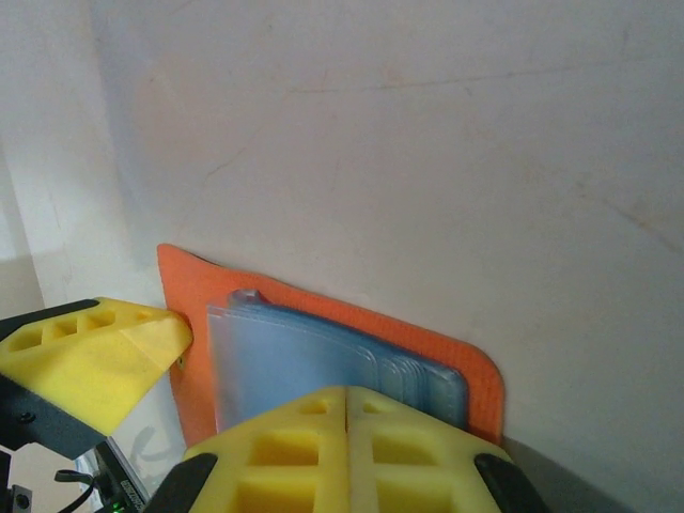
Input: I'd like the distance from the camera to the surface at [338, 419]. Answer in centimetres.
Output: About 7.5cm from the camera.
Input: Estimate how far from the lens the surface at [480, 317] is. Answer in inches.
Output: That's 2.8in.
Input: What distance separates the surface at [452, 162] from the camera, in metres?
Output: Approximately 0.069m.
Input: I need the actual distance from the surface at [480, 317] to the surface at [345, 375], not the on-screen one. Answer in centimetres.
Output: I get 3.8cm.
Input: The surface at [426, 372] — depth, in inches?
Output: It's roughly 3.2in from the lens.
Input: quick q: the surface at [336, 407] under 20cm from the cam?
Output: yes
